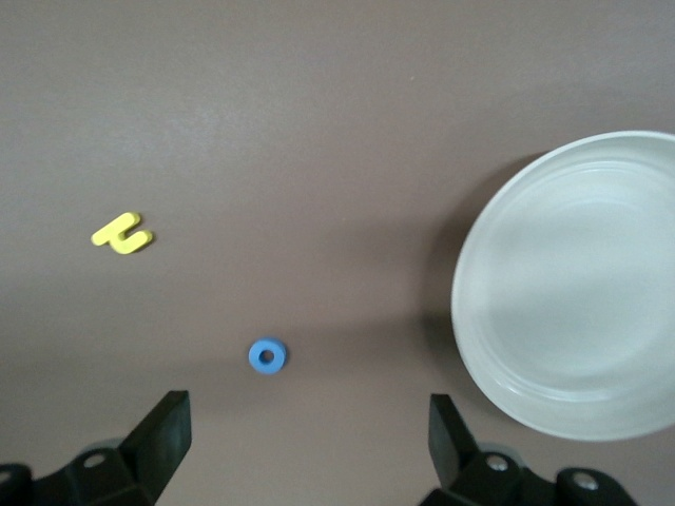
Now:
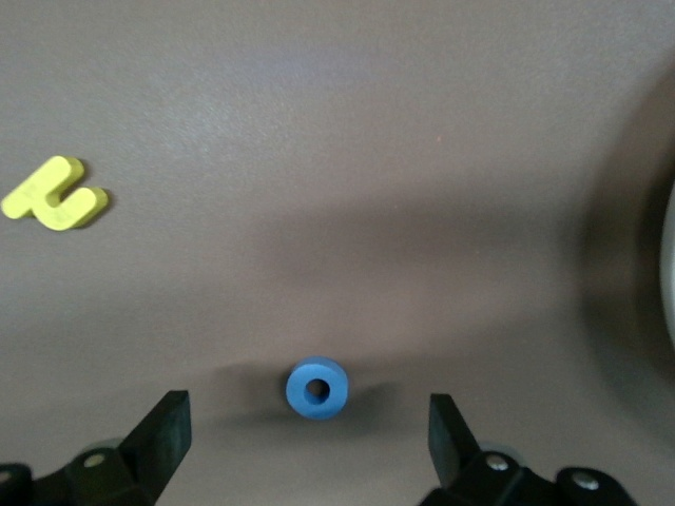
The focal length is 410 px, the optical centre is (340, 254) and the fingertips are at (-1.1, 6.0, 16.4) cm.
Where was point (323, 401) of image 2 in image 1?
[269, 363]
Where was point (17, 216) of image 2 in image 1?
[100, 244]
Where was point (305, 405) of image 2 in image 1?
[259, 364]
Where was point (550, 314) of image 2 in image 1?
[404, 314]
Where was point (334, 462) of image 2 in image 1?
[275, 400]
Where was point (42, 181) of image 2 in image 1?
[117, 226]
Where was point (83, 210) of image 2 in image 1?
[139, 243]
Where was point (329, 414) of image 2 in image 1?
[273, 371]
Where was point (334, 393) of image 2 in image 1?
[277, 359]
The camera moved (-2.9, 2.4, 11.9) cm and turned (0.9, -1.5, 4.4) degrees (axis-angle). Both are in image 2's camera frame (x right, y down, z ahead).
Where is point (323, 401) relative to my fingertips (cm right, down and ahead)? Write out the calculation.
Match in image 1: (269, 363)
Lens distortion: small, but the shift is too small to rely on once the turn is undone
Estimated depth ~ 16.5 cm
Right of the camera = (x - centre x) * depth / focal length = (323 - 340) * 16.5 / 410 = -0.7 cm
Down from the camera = (y - centre y) * depth / focal length = (401 - 254) * 16.5 / 410 = 5.9 cm
Offset = (right, down, depth) - fingertips = (-0.7, 5.9, 16.5) - (-1.1, 6.0, 16.4) = (0.4, -0.1, 0.1) cm
Between the fingers? yes
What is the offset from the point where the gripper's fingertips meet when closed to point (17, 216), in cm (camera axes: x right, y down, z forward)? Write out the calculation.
Match in image 1: (100, 244)
Lens distortion: small
Without the rotation = (100, 244) rotated by (-0.9, 1.5, -4.4) degrees = (114, 268)
Parallax in x = 114 - 17 = 97 px
Pixels from centre = 114 - 340 = -226 px
Depth = (focal length * move right - pixels from centre * move ahead) / parallax = (410 * (-2.9) - (-226) * 11.9) / 97 = (-1189 - (-2689.4)) / 97 = 1500.4 / 97 = 15.5 cm
Right of the camera ~ -12.4 cm
Down from the camera ~ -1.5 cm
Offset = (right, down, depth) - fingertips = (-12.4, -1.5, 15.5) - (-1.1, 6.0, 16.4) = (-11.3, -7.5, -0.9) cm
Between the fingers? no
